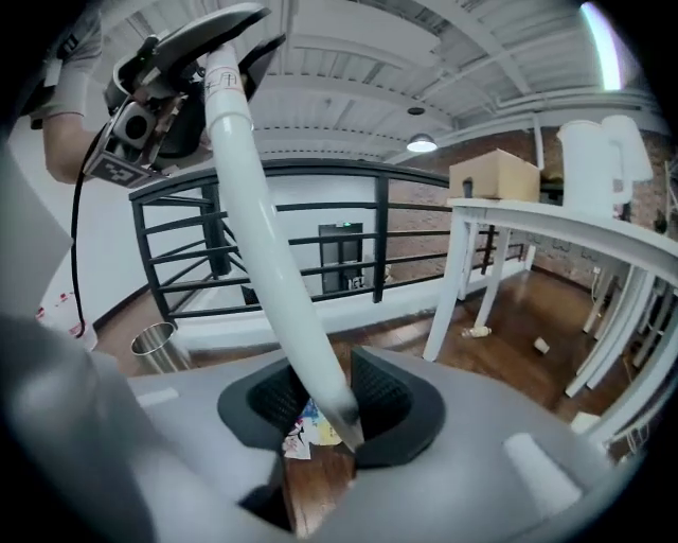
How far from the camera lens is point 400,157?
4.201 metres

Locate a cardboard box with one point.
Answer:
[498,175]

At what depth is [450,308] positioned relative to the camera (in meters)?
0.564

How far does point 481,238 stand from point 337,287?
5.521 meters

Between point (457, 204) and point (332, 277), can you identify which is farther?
point (332, 277)

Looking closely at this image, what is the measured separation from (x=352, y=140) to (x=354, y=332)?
461.9 cm

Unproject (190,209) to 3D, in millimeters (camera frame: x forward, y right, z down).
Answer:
(2530, -2987, -1164)

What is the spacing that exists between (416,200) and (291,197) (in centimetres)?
402.5

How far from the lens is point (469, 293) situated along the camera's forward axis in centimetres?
123.7

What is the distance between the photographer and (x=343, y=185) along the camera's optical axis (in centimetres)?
557.7

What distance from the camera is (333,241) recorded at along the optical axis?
0.853 m

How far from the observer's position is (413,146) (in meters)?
2.234

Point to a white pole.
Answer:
(265, 245)

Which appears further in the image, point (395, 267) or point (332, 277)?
point (332, 277)

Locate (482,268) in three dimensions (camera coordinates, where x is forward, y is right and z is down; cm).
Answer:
(137.5, 159.6, 3.1)

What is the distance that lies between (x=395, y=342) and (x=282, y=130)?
15.348 feet

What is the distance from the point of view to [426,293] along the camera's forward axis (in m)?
1.118

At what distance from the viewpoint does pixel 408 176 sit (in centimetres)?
84.2

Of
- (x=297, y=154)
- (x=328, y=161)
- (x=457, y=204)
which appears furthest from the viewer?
(x=297, y=154)
